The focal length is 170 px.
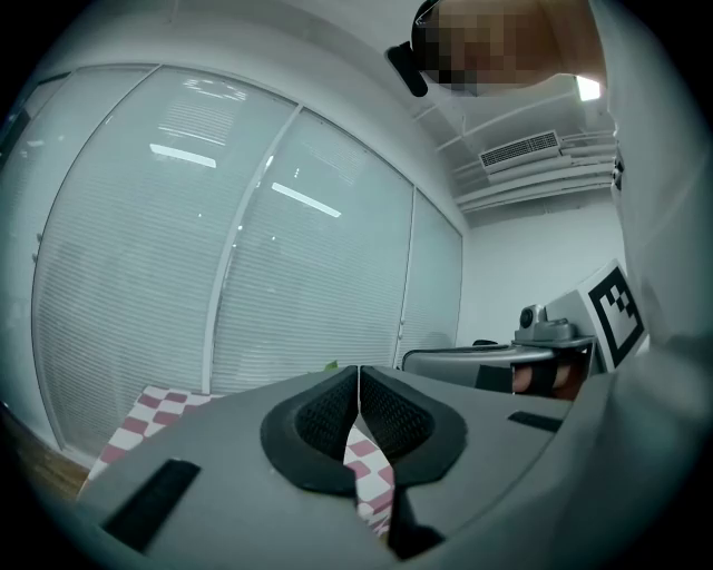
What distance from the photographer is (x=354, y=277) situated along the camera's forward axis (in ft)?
3.143

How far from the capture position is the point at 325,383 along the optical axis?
0.081m

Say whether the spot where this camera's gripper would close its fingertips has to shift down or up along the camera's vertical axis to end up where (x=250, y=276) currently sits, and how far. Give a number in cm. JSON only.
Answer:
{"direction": "up", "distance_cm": 8.4}

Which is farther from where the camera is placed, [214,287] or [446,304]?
[446,304]

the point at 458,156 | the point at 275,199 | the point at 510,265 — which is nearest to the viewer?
the point at 275,199

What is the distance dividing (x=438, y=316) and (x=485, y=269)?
3.255ft

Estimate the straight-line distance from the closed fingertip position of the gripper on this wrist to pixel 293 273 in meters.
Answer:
0.725

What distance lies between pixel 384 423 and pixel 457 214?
249.6cm

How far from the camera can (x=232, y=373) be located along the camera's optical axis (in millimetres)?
560

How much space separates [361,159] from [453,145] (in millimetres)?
1834

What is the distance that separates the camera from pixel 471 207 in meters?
1.923

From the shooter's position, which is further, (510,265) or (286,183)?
(510,265)

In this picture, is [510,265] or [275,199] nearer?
[275,199]

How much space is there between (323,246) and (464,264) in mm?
1863

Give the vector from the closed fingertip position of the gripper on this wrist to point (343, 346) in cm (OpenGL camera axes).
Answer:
(-8.4, -29.2, -77.4)

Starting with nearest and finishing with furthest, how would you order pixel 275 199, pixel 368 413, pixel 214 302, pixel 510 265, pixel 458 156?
pixel 368 413, pixel 214 302, pixel 275 199, pixel 510 265, pixel 458 156

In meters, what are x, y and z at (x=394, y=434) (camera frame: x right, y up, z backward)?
(0.019, -0.078, -0.068)

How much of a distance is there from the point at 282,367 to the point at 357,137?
1.553m

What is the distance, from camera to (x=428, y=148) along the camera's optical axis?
67.83 inches

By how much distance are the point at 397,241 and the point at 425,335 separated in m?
0.805

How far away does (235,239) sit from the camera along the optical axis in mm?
608

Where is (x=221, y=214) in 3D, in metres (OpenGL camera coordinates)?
(-0.575, 0.294, -0.563)

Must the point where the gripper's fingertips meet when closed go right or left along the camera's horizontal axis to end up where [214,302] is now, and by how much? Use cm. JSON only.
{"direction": "left", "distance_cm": 55.6}

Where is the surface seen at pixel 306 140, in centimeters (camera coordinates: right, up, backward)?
(-30.7, 87.0, -81.3)

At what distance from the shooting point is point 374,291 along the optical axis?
3.404ft

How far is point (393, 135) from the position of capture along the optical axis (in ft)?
4.337

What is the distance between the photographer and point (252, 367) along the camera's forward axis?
0.613 meters
